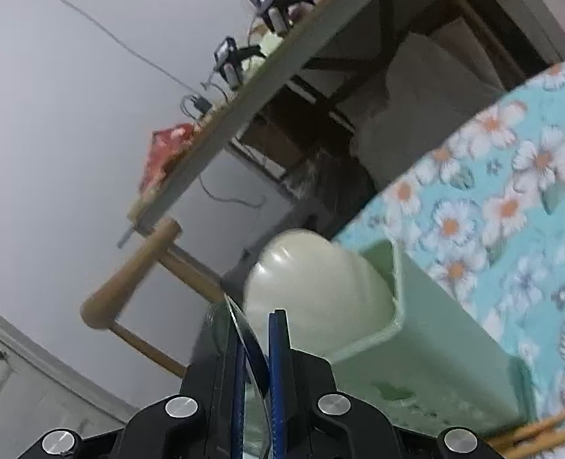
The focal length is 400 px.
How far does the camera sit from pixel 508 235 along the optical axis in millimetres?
287

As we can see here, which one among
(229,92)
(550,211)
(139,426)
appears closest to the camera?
(139,426)

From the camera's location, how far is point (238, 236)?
208.7 cm

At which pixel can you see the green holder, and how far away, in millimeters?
[436,355], 153 millimeters

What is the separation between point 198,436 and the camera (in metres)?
0.076

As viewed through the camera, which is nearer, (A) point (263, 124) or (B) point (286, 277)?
(B) point (286, 277)

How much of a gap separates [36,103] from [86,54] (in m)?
0.502

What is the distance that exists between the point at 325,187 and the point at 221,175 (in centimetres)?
91.8

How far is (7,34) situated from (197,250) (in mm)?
1678

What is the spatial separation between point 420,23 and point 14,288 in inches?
72.17

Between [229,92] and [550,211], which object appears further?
[229,92]

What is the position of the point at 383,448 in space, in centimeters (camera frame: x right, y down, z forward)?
(2.0, 4.2, 6.7)

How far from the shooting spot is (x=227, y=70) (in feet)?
3.867

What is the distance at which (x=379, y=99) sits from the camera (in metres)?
1.182

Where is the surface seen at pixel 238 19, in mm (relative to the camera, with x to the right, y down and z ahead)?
(-222, -1101, 1903)

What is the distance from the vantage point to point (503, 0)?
3.477 feet

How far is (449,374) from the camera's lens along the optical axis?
159 mm

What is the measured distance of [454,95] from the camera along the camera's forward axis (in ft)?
3.502
